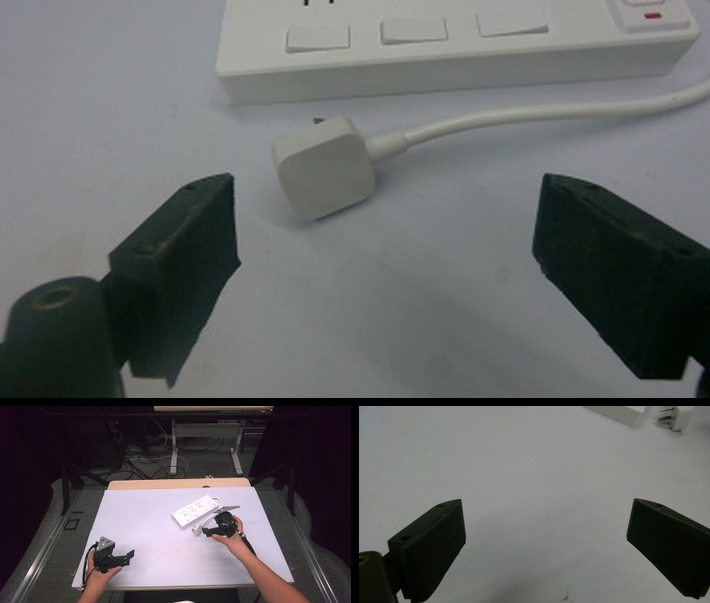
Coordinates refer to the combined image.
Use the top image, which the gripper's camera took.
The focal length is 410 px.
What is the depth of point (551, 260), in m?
0.093
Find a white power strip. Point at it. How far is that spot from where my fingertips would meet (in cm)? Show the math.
Where the fingertips would meet: at (379, 203), depth ≈ 11.2 cm
White power strip: at (449, 12), depth ≈ 18.8 cm
Ahead = object depth − fingertip depth = 18.8 − 11.2 = 7.6 cm
Right of the fingertips ≈ 3.8 cm
Down from the fingertips ≈ -8.3 cm
Total distance = √(ahead² + right² + down²) = √(7.6² + 3.8² + (-8.3)²) = 11.9 cm
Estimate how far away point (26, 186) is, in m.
0.200
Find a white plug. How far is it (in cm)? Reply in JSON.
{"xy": [325, 166], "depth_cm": 15.6}
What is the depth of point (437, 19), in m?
0.186
